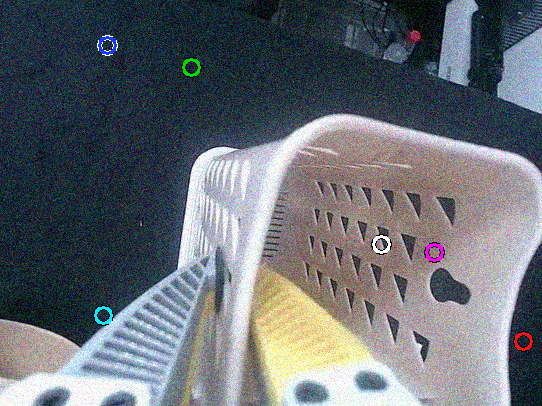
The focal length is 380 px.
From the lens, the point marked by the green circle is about 322 millimeters away.
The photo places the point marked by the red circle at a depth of 311 millimeters.
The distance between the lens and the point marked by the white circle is 160 millimeters.
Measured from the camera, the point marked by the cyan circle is 266 millimeters away.
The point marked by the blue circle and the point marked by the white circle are 274 millimeters apart.
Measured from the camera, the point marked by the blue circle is 315 millimeters away.
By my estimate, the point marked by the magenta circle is 133 millimeters from the camera.
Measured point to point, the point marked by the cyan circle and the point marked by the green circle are 204 millimeters apart.
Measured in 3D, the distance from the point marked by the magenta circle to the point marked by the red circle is 253 millimeters.
